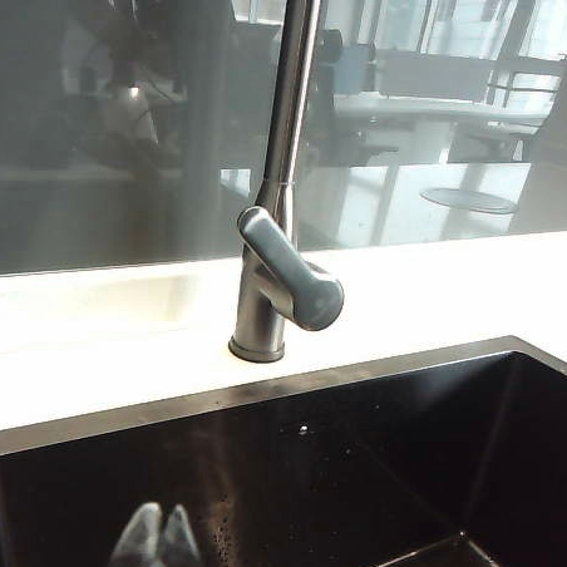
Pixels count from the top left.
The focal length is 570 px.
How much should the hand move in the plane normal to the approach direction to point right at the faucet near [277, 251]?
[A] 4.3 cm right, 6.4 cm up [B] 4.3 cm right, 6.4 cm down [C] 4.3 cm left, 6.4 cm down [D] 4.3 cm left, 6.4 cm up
B
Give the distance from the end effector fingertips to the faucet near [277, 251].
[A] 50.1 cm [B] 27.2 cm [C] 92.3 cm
B
